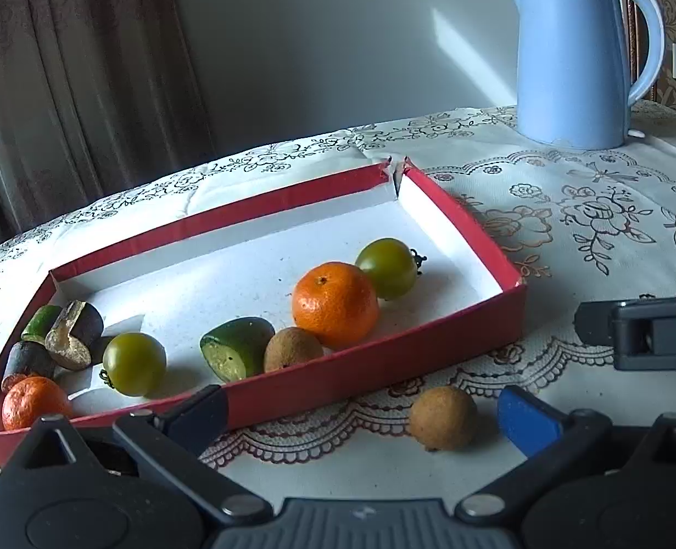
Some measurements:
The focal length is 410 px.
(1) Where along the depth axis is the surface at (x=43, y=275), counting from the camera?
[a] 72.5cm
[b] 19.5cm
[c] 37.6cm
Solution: c
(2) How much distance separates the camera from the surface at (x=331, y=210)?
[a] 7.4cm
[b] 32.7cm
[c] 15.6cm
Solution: b
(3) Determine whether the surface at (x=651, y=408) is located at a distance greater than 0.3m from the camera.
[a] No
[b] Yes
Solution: a
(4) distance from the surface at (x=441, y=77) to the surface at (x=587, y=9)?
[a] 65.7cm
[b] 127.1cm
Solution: a
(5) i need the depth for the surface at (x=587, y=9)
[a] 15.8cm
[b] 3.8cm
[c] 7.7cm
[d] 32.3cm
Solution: d
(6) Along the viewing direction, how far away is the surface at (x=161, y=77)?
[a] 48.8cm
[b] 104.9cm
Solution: b
